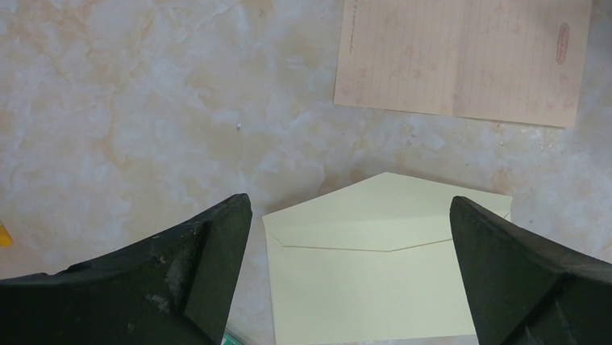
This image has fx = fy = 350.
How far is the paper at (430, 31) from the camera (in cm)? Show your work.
Physical size: about 21.3 cm
Endpoints: (343, 23), (585, 47)
Size in pixels = sqrt((585 - 343)^2 + (47 - 23)^2) = 243 px
Depth = focal length * physical size / size in pixels = 350 * 21.3 / 243 = 30.7 cm
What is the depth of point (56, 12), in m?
0.316
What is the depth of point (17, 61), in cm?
31.9
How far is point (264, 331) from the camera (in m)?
0.320
